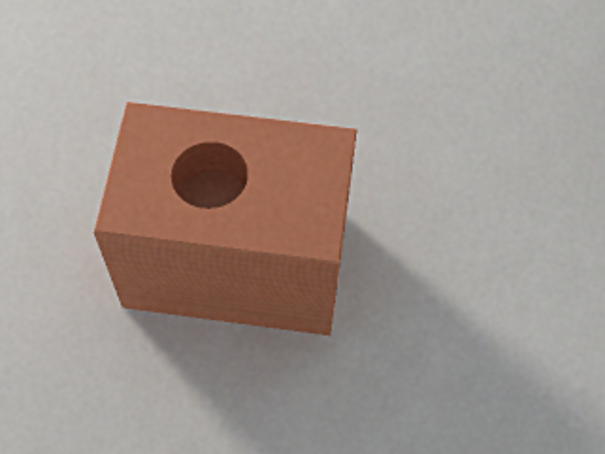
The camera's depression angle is 62°.
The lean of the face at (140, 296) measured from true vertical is 0°.
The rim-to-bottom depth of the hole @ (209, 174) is 0.016 meters.
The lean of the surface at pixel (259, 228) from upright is 90°.
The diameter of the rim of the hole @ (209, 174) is 0.021 meters.
